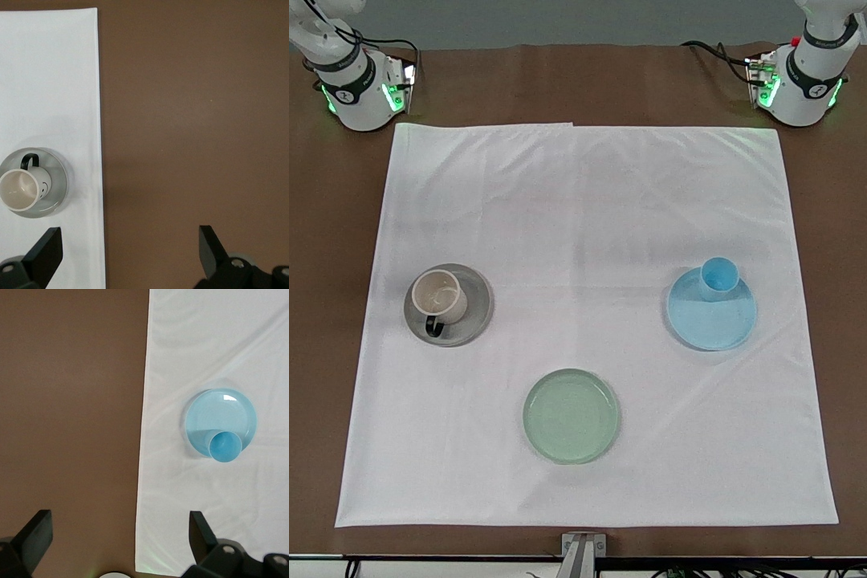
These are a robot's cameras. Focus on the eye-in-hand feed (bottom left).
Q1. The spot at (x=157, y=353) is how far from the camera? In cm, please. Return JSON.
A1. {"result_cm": 60.3}

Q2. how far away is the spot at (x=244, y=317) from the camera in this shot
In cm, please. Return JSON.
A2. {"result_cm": 59.3}

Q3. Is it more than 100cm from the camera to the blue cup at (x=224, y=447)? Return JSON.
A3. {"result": false}

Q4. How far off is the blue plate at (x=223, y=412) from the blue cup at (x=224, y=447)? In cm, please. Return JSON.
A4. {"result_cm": 9.6}

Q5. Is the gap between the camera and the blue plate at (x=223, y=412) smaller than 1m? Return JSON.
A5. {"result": true}

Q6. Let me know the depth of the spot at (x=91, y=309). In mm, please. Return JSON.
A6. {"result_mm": 586}

